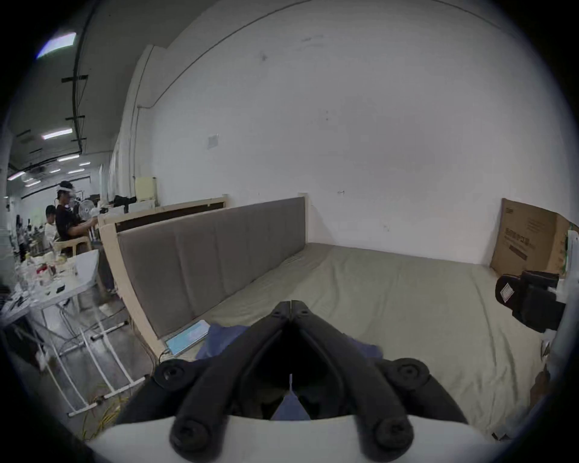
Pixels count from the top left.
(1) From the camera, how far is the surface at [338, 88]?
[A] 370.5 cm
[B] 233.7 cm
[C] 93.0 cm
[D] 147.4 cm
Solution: [C] 93.0 cm
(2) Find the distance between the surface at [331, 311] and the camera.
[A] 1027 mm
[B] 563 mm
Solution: [B] 563 mm
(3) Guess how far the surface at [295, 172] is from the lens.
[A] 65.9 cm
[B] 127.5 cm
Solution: [B] 127.5 cm
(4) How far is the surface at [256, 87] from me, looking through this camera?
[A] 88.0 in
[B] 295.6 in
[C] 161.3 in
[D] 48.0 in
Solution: [D] 48.0 in
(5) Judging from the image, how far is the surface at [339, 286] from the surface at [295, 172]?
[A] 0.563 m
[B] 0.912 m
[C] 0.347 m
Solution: [B] 0.912 m
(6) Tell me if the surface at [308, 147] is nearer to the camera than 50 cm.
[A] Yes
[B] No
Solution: [B] No
